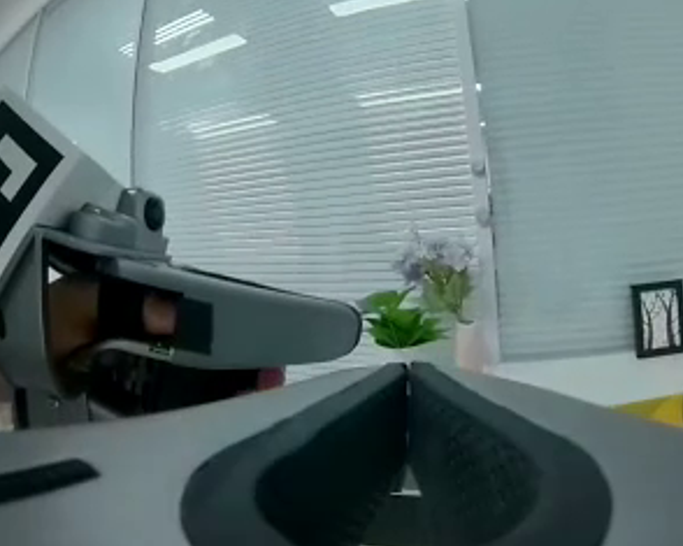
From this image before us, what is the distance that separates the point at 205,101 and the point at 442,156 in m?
0.73

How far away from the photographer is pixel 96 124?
3.932ft

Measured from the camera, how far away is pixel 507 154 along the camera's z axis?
0.66 metres

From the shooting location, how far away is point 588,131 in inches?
22.80

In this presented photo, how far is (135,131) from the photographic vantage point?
3.622 ft

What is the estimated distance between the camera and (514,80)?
24.44 inches

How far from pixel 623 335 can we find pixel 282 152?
36.45 inches

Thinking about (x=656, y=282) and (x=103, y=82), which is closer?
(x=656, y=282)

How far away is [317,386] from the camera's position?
97mm

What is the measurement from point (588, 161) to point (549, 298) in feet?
1.02

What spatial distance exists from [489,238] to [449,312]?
0.18 m

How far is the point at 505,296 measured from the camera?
0.72 m

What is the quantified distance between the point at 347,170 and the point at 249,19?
570 mm

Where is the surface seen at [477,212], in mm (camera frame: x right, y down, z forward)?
(284, -121, 690)

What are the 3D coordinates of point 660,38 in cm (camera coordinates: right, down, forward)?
(69.4, -48.7, 45.5)

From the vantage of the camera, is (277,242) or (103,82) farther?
(103,82)

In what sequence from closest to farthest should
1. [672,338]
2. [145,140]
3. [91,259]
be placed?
[91,259], [672,338], [145,140]

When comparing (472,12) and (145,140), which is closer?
(472,12)

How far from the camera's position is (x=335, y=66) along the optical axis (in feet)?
2.54

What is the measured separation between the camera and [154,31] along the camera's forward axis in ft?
3.36

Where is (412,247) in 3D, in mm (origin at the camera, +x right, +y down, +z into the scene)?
(125, -43, 615)

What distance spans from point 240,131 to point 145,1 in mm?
785

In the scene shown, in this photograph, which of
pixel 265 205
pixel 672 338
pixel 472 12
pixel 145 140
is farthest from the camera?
pixel 145 140
